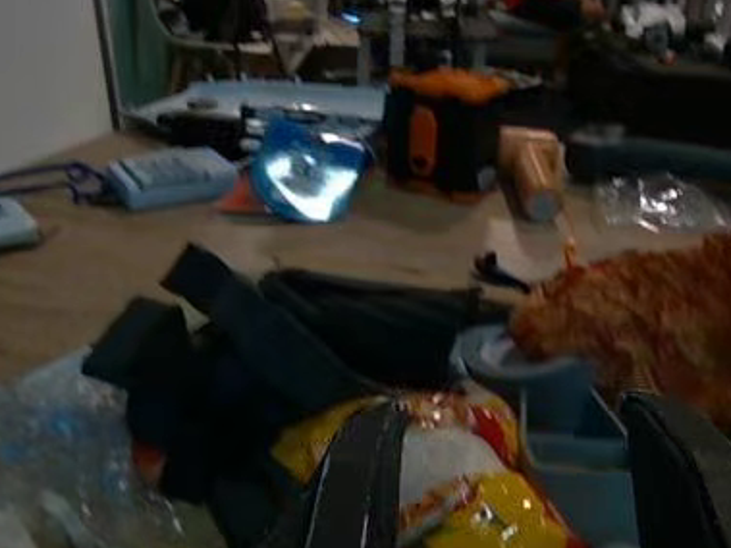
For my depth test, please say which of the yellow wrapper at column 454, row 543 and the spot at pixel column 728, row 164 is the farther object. Seen from the camera, of the yellow wrapper at column 454, row 543 and the spot at pixel column 728, row 164 the further one is the spot at pixel column 728, row 164.
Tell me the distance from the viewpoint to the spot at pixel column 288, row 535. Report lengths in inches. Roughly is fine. The spot at pixel column 288, row 535 appears at a camera distance of 3 in.
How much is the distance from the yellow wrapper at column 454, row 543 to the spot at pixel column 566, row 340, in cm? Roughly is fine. A straight line from the yellow wrapper at column 454, row 543 to the spot at pixel column 566, row 340 would be 16 cm long.
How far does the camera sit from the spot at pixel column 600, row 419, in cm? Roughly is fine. The distance between the lens and the spot at pixel column 600, row 419 is 32 cm.
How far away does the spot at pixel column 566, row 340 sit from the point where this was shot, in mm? From the viewpoint of this photo, the spot at pixel column 566, row 340 is 362 mm away.
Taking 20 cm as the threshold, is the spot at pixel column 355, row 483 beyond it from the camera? no
